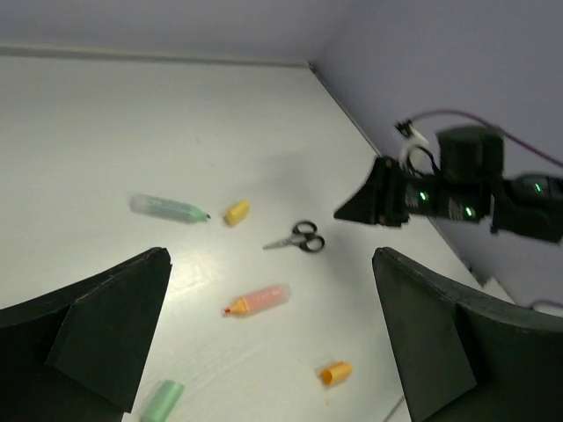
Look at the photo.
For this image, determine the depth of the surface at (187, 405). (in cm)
35.7
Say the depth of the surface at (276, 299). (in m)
0.477
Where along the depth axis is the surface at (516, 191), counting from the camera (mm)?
392
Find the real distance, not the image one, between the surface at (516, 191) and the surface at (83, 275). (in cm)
49.8
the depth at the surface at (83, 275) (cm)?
37.5
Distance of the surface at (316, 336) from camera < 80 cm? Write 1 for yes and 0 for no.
1
